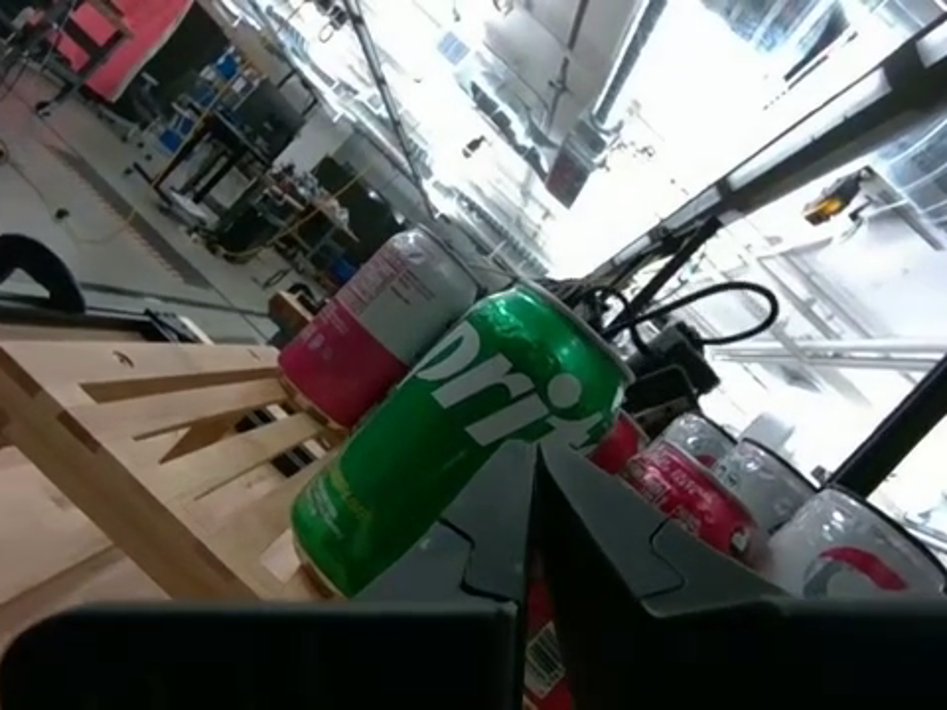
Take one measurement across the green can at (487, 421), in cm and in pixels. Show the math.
Real span: about 11.7 cm
Edges: (328, 581), (585, 324)
Span in the image = sqrt((585 - 328)^2 + (581 - 324)^2) = 363 px
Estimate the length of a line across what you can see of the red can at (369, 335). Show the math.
Real span: about 11.5 cm
Edges: (309, 399), (448, 253)
Span in the image = sqrt((448 - 309)^2 + (399 - 253)^2) = 202 px
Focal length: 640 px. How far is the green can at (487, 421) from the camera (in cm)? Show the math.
Depth = focal length * real span / span in the image = 640 * 11.7 / 363 = 20.6 cm
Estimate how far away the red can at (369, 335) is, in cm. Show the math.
Depth = focal length * real span / span in the image = 640 * 11.5 / 202 = 36.4 cm
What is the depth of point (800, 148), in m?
2.238
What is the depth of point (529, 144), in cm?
548.2
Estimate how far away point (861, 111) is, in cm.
185.9
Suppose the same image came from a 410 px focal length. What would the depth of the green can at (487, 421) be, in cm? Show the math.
Depth = focal length * real span / span in the image = 410 * 11.7 / 363 = 13.2 cm
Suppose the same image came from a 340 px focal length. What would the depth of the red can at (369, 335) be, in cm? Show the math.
Depth = focal length * real span / span in the image = 340 * 11.5 / 202 = 19.4 cm
